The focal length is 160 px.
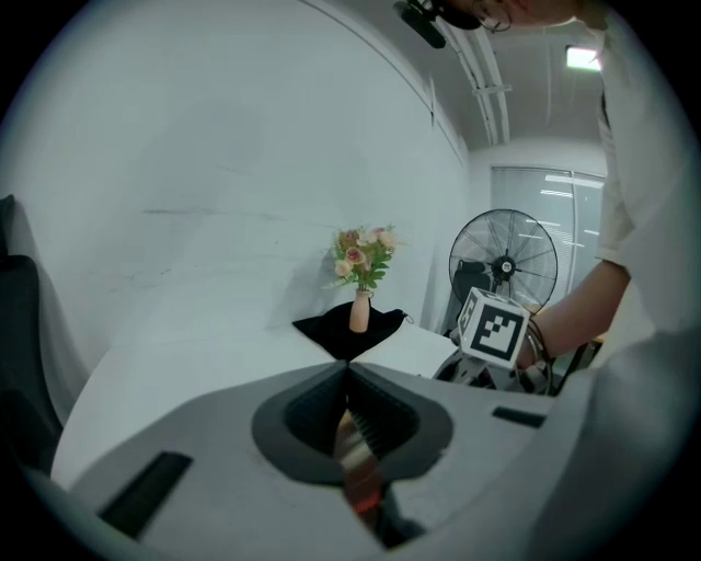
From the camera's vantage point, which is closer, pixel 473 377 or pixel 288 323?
pixel 473 377

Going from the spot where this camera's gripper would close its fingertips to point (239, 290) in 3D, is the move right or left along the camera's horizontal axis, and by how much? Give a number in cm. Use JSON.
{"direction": "left", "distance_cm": 29.2}

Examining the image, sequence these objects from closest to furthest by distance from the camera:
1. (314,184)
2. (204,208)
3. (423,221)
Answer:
(204,208) → (314,184) → (423,221)

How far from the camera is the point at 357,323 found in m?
0.50

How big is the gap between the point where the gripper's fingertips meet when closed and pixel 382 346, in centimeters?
35.2

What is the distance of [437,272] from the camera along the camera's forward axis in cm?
130.4

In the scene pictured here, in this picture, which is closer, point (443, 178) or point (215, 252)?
point (215, 252)

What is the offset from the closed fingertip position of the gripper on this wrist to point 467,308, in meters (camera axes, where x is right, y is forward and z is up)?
(0.151, 0.088, 0.016)

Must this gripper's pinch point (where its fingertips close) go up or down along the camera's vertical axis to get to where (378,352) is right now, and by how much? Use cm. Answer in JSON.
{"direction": "down", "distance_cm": 13.0}

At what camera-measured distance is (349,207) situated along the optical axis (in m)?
0.56

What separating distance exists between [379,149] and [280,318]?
30.06 inches

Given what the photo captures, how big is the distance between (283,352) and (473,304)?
0.39m

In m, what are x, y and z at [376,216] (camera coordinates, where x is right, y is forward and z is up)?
(0.104, 0.656, 0.270)

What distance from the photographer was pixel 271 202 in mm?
380

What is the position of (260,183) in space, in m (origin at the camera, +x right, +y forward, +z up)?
(-0.227, 0.348, 0.245)

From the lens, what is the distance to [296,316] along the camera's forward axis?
50.3cm

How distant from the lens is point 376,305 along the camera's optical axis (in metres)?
0.79

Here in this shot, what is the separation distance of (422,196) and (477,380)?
3.354 feet

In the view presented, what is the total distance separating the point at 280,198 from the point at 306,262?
194 millimetres

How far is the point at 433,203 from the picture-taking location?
1019 millimetres

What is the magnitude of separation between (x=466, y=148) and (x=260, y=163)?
2.67 m

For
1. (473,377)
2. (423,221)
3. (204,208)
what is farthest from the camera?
(423,221)

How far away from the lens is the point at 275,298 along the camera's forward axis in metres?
0.45

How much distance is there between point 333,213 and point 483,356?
0.52 meters

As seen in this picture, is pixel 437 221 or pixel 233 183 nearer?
pixel 233 183

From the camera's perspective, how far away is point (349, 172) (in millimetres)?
523

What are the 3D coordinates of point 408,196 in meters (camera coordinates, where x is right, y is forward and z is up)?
(0.299, 0.790, 0.445)
